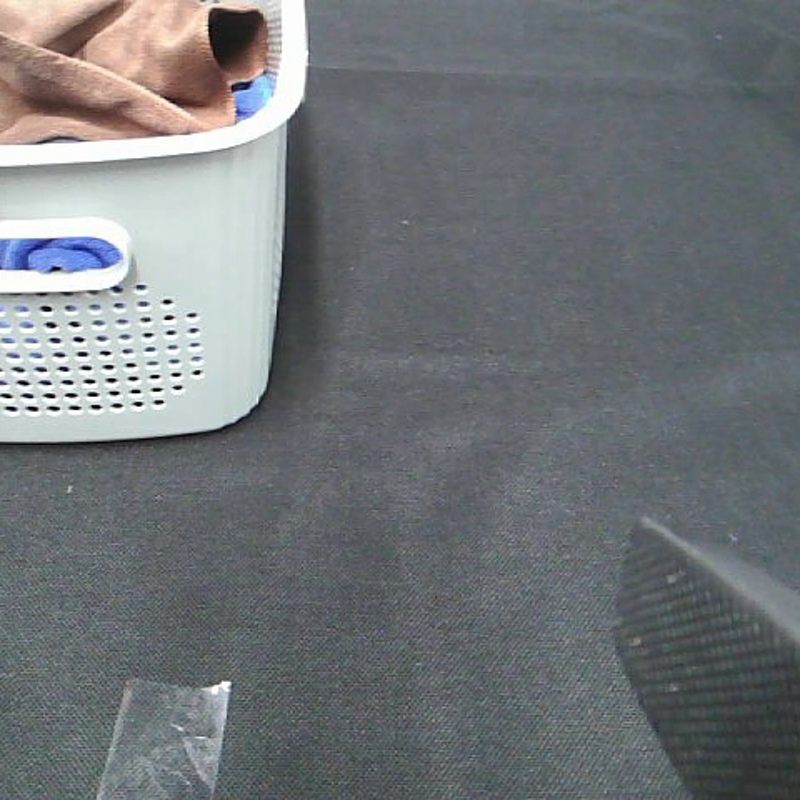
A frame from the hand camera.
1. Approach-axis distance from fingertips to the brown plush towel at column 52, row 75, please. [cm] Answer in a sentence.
Along the gripper's pointing direction, the brown plush towel at column 52, row 75 lies ahead of the fingertips by 36.5cm.
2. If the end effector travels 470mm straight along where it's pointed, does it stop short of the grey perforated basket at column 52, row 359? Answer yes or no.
no
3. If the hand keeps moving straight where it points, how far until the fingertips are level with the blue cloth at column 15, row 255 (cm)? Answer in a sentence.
In the pointing direction, the distance still to close between the jaws and the blue cloth at column 15, row 255 is 22.2cm.
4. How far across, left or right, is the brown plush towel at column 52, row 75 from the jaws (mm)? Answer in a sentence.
To be in line with the brown plush towel at column 52, row 75, the fingertips should slide 124mm left.
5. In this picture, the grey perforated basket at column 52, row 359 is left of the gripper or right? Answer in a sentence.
To line up with the grey perforated basket at column 52, row 359, the gripper must shift left.
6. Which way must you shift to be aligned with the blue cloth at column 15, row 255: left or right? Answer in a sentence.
Aligning the TCP with the blue cloth at column 15, row 255 requires a shift to the left.
